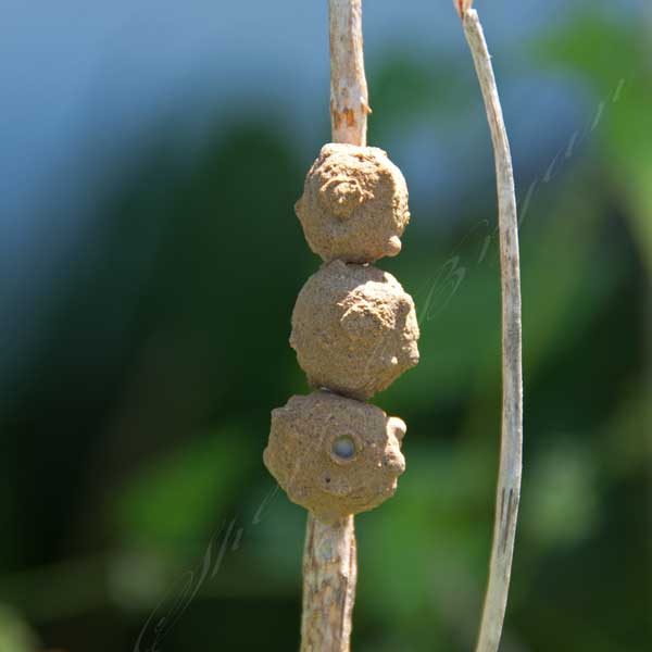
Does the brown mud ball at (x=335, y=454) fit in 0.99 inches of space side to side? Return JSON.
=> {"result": true}
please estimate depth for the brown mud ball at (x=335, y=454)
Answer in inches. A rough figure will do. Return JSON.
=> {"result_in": 7}
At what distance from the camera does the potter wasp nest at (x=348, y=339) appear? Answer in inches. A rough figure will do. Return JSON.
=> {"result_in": 7}
